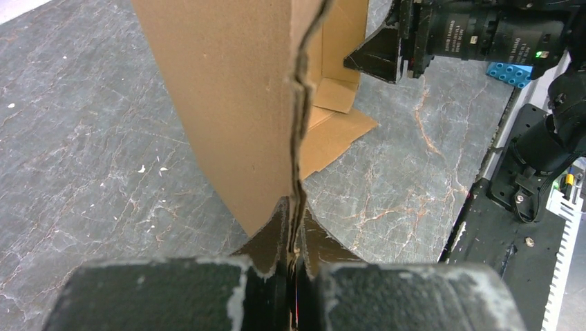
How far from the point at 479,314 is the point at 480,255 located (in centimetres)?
39.0

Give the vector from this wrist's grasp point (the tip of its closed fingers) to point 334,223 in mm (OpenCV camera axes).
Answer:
(45, 49, 206)

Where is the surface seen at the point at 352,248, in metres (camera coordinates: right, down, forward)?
(0.063, 0.095, 0.343)

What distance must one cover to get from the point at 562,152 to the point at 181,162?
47.1 cm

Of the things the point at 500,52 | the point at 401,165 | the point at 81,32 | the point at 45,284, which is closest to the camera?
the point at 500,52

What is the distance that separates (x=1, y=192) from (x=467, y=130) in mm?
601

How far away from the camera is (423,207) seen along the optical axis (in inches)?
14.79

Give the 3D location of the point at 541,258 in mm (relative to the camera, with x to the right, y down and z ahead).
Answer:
(292, 110, 354)

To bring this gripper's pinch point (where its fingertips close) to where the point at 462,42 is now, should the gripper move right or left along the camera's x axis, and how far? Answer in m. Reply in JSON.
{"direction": "right", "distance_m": 0.160}

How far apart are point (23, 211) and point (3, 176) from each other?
0.185ft

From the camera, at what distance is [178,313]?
30 millimetres

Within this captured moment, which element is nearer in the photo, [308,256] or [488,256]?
[308,256]

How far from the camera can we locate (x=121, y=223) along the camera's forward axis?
33.0 centimetres

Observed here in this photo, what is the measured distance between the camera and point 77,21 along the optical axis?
469 mm

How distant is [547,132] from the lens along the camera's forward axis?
0.369m

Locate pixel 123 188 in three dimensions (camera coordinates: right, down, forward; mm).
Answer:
(-205, 26, 349)

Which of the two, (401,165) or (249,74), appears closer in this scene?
(249,74)

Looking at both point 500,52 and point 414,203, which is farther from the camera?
point 414,203

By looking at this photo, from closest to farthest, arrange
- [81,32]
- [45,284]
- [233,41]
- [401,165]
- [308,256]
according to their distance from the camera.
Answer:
[308,256]
[233,41]
[45,284]
[401,165]
[81,32]

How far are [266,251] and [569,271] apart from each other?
441 millimetres

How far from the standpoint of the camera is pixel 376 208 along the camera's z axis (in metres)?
0.369

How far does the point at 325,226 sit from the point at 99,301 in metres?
0.330

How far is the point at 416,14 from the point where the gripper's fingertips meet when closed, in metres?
0.247

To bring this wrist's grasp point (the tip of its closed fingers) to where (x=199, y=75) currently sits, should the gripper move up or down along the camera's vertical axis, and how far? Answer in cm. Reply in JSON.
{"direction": "up", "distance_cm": 7.0}

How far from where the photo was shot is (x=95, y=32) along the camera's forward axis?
0.462 meters

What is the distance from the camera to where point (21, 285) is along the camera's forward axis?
29.3cm

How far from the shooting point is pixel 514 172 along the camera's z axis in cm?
40.4
